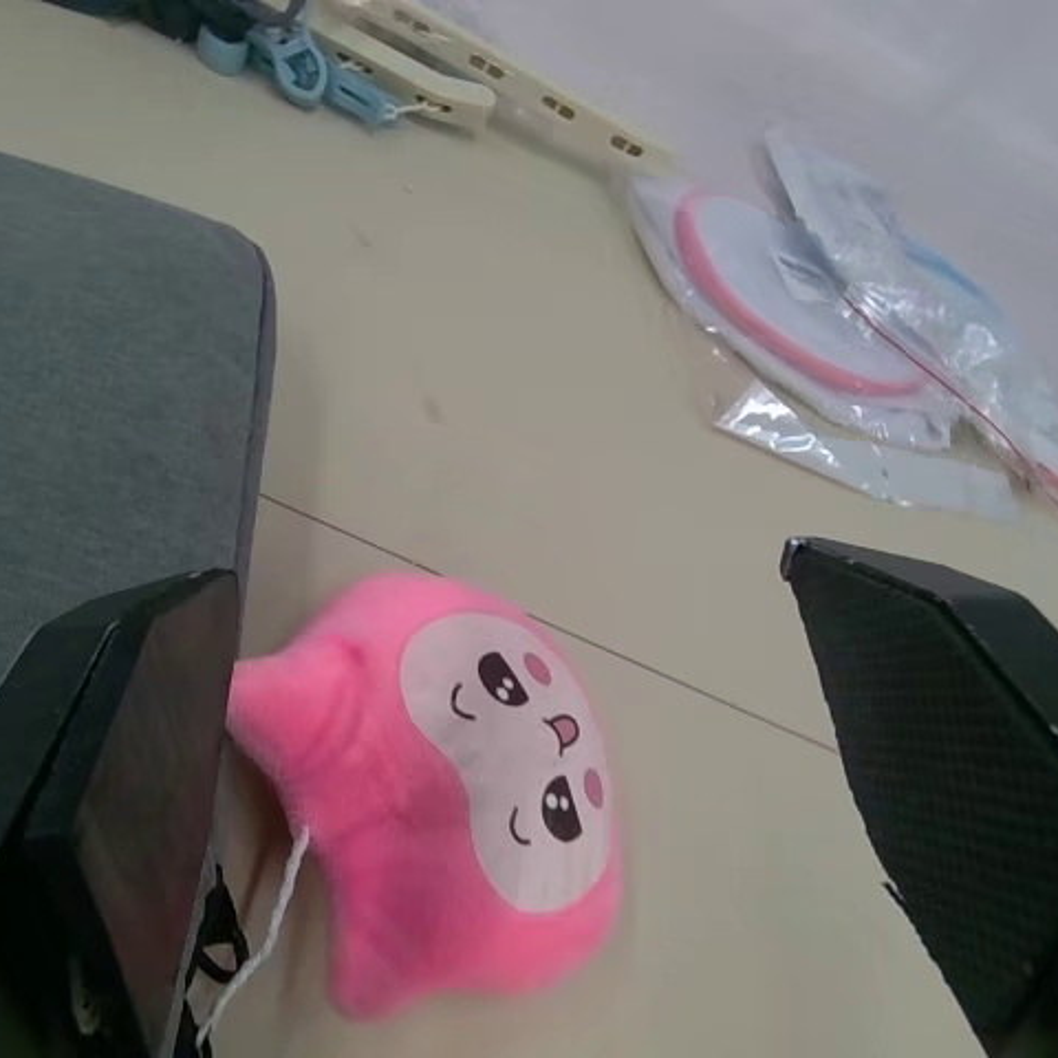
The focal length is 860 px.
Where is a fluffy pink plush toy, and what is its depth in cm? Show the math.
Location: (424, 737)
Opposite edges: (358, 587), (516, 991)
Size in pixels = √((516 - 358)² + (991 - 587)²) = 434 px
Real size ≈ 9.6 cm
Distance = focal length · real size / size in pixels = 860 · 9.6 / 434 = 19.0 cm
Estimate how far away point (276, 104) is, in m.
0.436
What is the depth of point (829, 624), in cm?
9.3
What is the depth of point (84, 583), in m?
0.178
